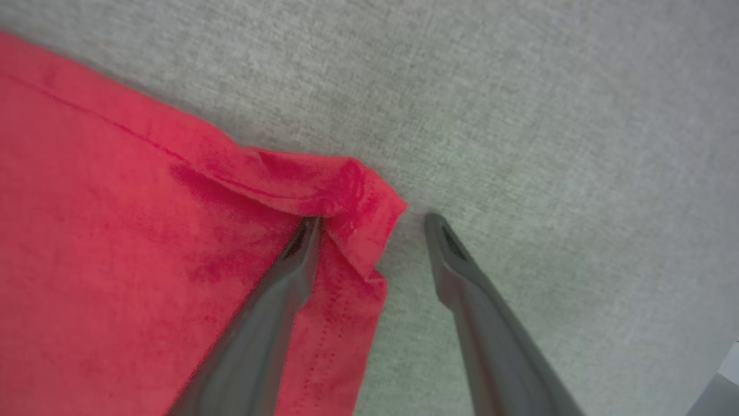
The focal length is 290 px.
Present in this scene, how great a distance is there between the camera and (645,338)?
12.1cm

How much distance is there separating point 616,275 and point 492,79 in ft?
0.29

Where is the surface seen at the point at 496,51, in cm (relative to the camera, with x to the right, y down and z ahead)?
(3.1, -3.7, 6.7)

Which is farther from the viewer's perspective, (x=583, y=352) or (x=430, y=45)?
(x=583, y=352)

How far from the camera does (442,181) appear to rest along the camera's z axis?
76 mm

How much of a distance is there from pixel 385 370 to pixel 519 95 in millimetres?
92

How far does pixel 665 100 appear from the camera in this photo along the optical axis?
0.08 meters

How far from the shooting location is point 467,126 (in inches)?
2.82

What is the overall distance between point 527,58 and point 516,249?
53 mm

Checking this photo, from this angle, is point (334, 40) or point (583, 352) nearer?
point (334, 40)

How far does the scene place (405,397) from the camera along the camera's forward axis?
3.89 inches

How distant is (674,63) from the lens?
0.259 ft

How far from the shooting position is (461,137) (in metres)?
0.07

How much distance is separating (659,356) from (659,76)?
137 mm

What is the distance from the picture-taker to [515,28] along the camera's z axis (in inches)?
2.60

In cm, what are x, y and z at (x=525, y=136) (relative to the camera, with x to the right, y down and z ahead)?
(4.2, -1.9, 7.5)

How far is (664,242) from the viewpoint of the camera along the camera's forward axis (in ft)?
0.33

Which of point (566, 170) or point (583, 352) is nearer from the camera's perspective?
point (566, 170)

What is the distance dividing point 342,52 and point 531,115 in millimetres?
51

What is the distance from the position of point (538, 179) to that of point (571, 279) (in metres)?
0.04

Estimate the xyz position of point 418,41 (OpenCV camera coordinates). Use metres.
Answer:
(0.012, -0.038, 0.064)
